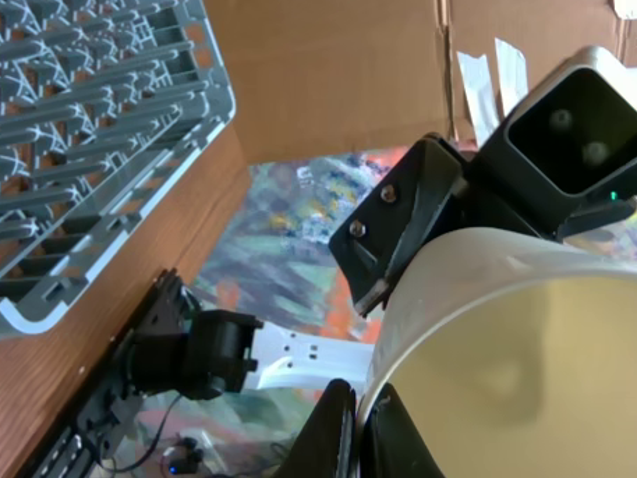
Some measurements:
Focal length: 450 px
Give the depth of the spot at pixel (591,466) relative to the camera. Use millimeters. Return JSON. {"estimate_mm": 113}
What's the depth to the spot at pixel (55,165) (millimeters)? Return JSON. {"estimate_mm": 483}
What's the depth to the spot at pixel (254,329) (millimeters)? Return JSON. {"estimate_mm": 497}
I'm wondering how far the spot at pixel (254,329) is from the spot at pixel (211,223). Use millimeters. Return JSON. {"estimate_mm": 351}
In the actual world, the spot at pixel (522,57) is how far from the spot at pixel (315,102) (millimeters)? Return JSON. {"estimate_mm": 397}
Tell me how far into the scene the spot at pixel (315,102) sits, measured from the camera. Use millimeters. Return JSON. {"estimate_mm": 907}
